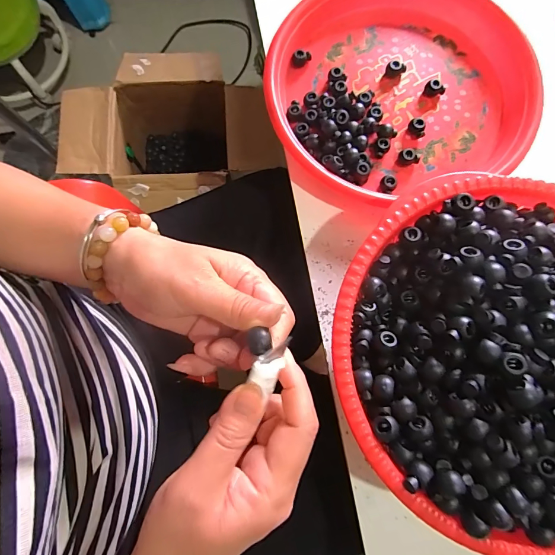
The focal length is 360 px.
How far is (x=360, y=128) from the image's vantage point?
0.331 metres

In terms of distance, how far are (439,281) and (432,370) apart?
0.059 metres

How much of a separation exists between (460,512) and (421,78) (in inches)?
14.47

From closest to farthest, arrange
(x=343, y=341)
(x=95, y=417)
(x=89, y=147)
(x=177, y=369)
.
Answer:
(x=177, y=369) → (x=343, y=341) → (x=95, y=417) → (x=89, y=147)

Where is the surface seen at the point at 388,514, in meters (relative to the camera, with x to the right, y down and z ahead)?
(0.089, 0.192, 0.297)

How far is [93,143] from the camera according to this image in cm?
61.0

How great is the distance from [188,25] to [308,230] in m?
0.932

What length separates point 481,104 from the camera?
354 mm

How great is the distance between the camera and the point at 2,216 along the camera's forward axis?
0.814ft

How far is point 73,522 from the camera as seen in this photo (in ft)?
0.783

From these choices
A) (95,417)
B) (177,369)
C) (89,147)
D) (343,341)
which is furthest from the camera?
(89,147)

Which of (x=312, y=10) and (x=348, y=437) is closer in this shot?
(x=348, y=437)

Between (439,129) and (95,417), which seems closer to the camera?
(95,417)

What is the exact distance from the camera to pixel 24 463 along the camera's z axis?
0.585ft

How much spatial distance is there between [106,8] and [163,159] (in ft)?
1.720

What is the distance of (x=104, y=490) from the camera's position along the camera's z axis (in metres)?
0.270

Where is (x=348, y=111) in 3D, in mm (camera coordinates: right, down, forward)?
(68, -159, 338)

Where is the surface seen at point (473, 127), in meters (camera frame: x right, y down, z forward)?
(0.191, -0.147, 0.350)

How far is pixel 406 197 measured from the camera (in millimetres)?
249

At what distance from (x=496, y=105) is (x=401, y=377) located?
11.63 inches

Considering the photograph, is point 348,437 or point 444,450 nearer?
point 444,450

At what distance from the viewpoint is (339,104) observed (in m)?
0.341

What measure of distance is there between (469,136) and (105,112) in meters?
0.588
